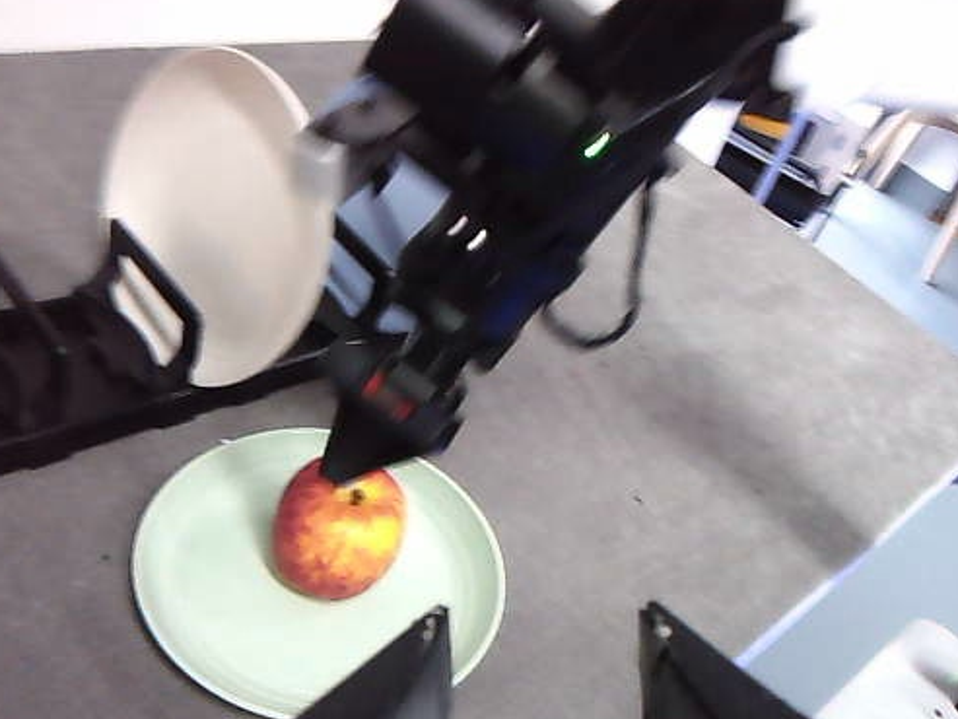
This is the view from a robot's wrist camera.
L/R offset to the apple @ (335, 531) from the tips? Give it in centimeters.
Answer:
left 11 centimeters
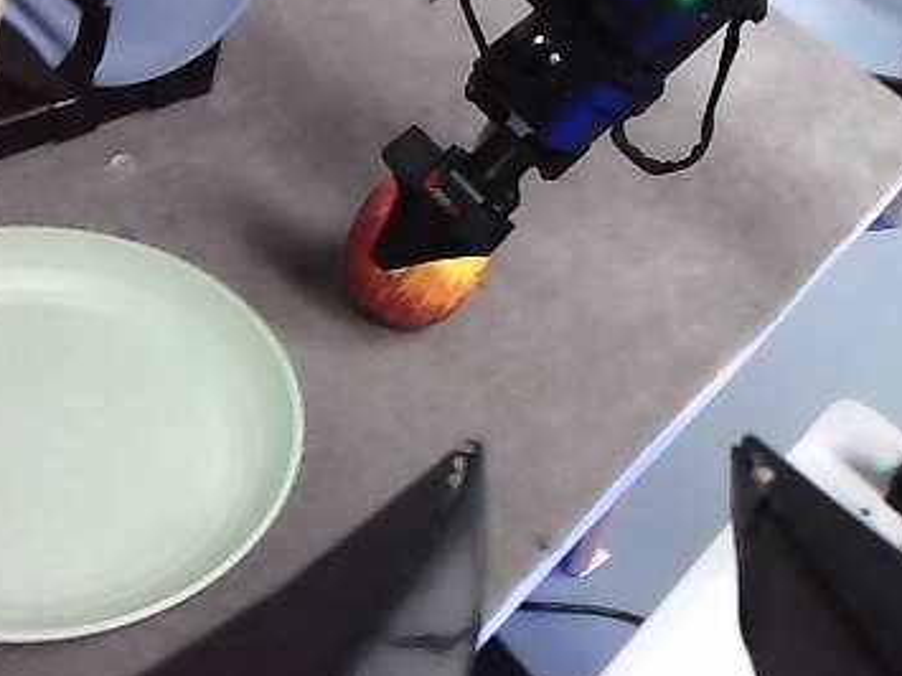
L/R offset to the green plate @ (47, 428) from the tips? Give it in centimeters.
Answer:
left 23 centimeters
